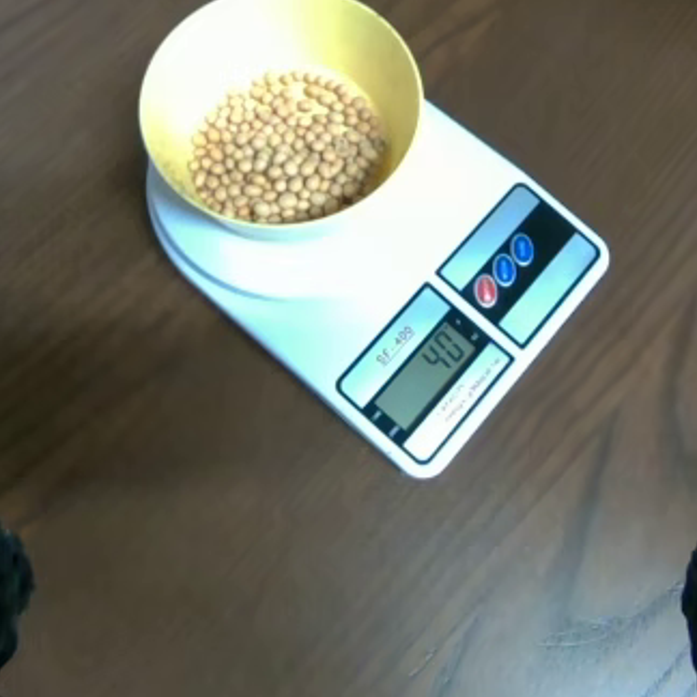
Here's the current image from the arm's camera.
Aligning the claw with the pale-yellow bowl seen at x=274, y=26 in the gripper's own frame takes 4.1 cm to the left and 5.0 cm up.
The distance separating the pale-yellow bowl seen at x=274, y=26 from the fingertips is 28.7 cm.
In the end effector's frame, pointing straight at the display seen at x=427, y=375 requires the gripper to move down.
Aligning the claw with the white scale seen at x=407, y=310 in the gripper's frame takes 2.2 cm to the right and 7.1 cm down.
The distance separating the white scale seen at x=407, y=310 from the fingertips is 23.8 cm.
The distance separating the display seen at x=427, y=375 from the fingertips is 23.0 cm.
